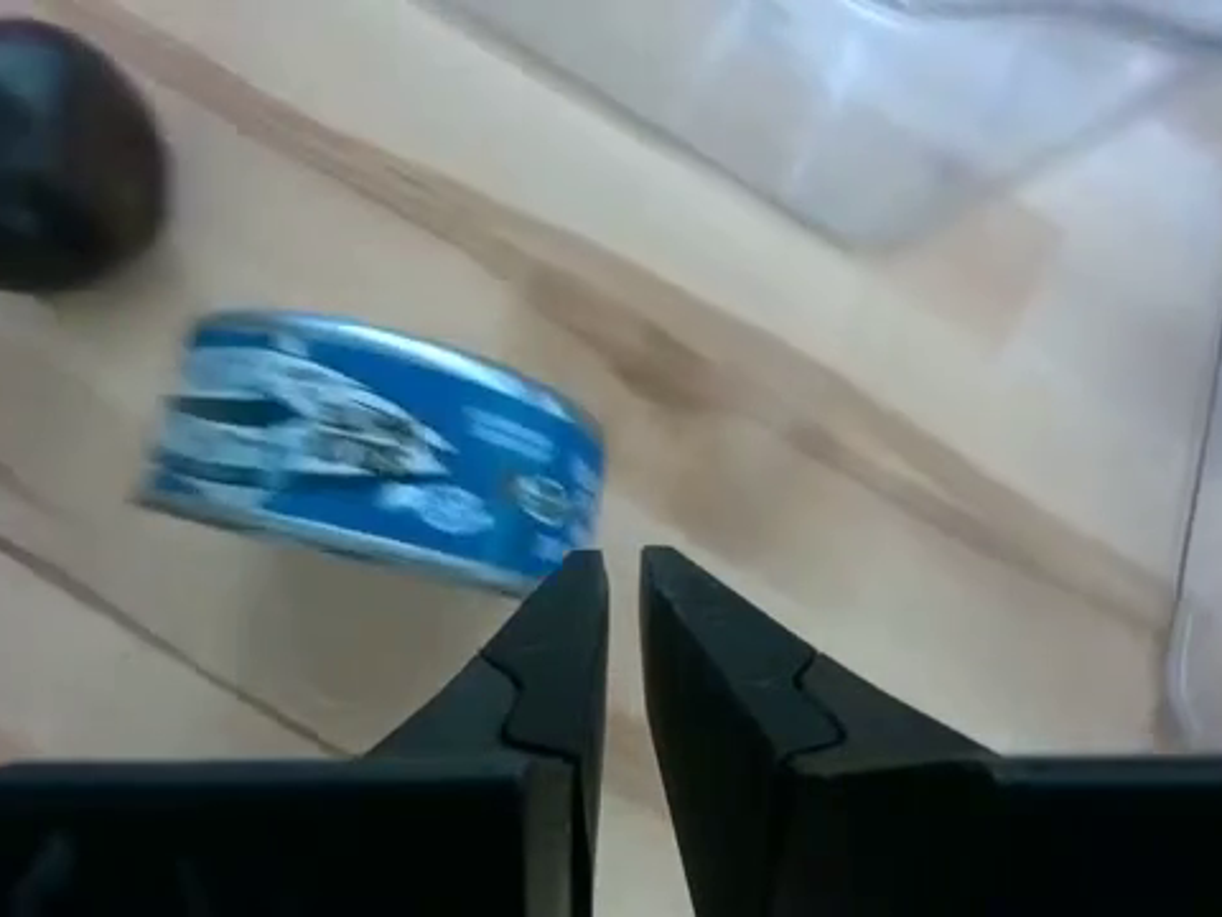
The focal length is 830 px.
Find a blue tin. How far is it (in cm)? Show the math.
Location: (375, 457)
Opposite edges: (356, 557), (408, 336)
Size in pixels = sqrt((408 - 356)**2 + (557 - 336)**2) = 227 px
Real size ~ 3.3 cm
Distance = focal length * real size / size in pixels = 830 * 3.3 / 227 = 12.1 cm
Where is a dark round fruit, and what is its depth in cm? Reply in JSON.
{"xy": [11, 154], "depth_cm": 16.0}
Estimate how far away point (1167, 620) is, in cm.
21.4
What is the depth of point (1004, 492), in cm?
21.6
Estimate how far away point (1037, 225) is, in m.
0.228
